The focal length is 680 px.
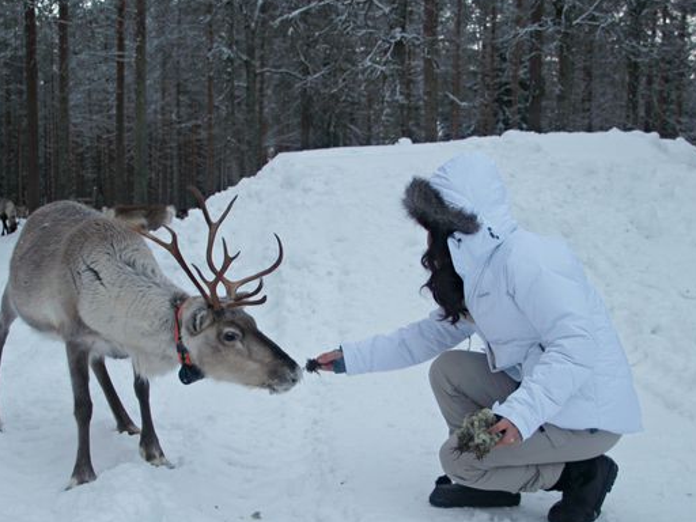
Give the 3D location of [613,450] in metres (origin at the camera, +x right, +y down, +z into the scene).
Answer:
(1.64, 1.17, 4.26)

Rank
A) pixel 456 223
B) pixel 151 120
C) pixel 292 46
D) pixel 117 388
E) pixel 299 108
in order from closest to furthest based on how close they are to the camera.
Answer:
pixel 456 223, pixel 117 388, pixel 292 46, pixel 299 108, pixel 151 120

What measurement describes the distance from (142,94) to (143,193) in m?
2.51

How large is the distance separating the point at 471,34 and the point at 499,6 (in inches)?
136

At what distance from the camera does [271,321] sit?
274 inches

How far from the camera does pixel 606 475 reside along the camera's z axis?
306 cm

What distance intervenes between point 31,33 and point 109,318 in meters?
15.0

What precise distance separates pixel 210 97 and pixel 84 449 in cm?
2065

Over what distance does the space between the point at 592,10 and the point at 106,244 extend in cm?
1526

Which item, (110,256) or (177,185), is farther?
(177,185)

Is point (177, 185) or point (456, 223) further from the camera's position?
point (177, 185)

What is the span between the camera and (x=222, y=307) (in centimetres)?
379

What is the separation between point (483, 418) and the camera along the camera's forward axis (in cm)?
268

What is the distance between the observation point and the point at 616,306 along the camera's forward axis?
7.03m

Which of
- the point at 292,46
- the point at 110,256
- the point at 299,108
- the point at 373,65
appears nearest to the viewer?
the point at 110,256

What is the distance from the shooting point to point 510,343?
3105mm

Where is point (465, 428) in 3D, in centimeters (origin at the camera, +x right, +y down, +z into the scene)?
(46, 66, 268)

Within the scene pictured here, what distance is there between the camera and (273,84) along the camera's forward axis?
85.8 ft

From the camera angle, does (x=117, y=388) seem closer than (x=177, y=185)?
Yes

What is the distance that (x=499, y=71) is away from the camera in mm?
29696

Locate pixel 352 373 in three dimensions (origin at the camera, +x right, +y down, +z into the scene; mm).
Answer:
(25, 628, 3778)

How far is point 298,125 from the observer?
29.5 meters

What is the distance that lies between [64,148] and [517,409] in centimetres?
2089
